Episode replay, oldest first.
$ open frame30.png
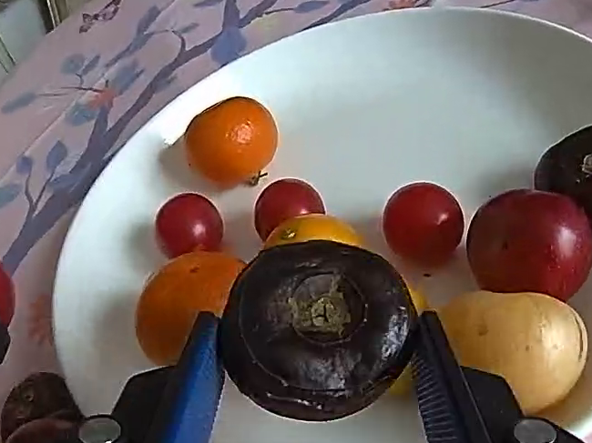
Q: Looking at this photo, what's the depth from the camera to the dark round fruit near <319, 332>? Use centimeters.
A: 11.2
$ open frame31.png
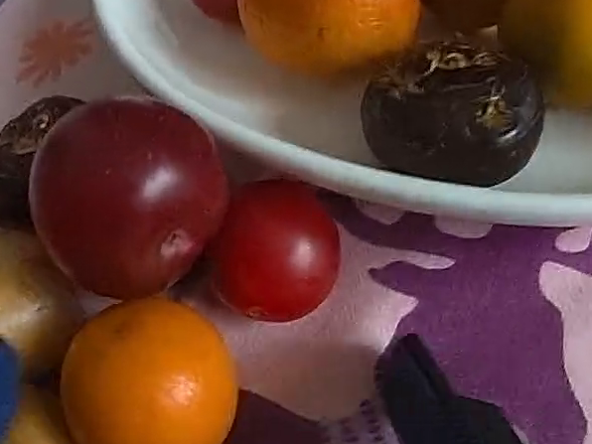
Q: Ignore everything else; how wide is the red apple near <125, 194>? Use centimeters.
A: 3.6
